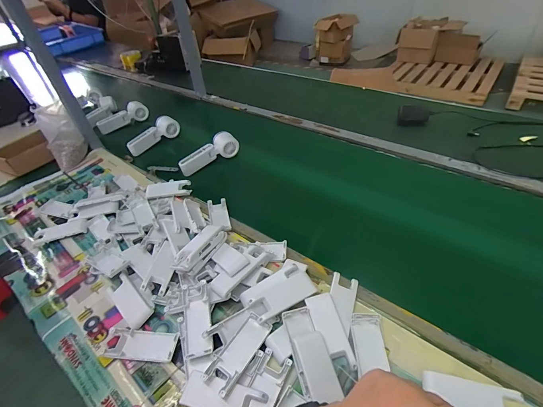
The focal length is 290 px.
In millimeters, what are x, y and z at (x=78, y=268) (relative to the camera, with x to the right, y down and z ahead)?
(-358, 122, 530)

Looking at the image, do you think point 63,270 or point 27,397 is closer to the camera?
point 63,270

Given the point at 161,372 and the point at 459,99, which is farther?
the point at 459,99

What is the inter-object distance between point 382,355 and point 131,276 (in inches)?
16.32

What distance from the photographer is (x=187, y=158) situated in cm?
73.3

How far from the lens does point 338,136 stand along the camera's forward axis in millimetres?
813

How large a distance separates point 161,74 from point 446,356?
145.8cm

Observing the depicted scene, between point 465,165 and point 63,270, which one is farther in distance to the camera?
point 465,165

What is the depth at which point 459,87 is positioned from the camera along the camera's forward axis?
7.520ft

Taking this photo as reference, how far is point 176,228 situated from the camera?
54.6cm

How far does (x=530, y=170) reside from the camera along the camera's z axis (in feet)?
2.081

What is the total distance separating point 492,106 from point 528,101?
0.221m

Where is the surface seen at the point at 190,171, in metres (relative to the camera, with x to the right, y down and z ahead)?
(-0.209, -0.084, 0.736)

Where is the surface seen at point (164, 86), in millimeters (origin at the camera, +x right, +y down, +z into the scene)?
(-484, -531, 1293)

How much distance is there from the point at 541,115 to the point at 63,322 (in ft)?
9.437

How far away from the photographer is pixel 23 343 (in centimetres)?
118.4

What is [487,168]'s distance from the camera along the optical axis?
65.2 cm

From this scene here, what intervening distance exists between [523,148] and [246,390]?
0.814 metres

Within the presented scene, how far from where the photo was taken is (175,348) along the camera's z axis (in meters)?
0.401

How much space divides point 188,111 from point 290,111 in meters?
0.787

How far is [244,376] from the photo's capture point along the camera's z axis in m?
0.367

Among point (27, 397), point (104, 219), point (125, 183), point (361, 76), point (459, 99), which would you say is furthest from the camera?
point (459, 99)

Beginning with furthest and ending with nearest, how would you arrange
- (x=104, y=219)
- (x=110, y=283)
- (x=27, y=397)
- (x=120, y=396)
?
(x=27, y=397) → (x=104, y=219) → (x=110, y=283) → (x=120, y=396)
